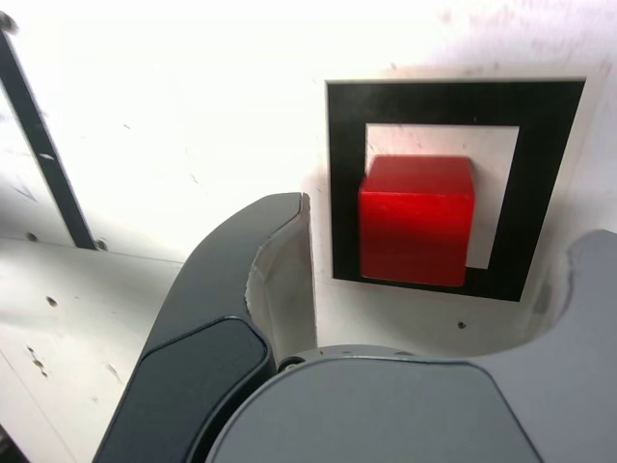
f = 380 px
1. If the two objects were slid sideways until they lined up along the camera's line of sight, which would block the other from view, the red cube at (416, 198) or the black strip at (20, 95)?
The red cube.
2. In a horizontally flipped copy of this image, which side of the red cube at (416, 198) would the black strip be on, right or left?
Right.
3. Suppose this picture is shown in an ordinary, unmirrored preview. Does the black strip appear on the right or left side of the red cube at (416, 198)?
Left.
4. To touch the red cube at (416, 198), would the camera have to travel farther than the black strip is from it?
No.
